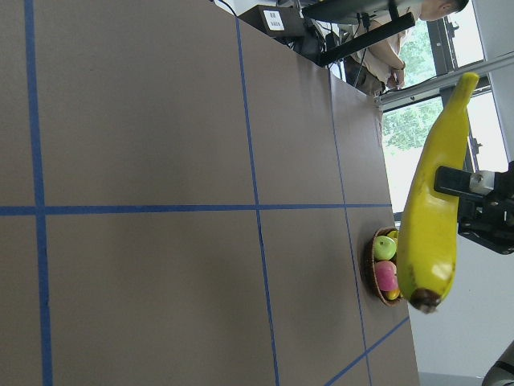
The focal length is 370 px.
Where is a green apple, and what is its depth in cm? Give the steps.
Location: (384, 245)
Edges: (385, 236), (385, 260)
Apparent span = 260 - 236 = 24 px
Actual span ≈ 6.9 cm
Distance from the camera = focal length × actual span / apparent span = 370 × 6.9 / 24 = 106.4 cm
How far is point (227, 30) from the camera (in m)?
0.739
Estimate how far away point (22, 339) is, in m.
0.378
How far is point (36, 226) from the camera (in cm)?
40.7
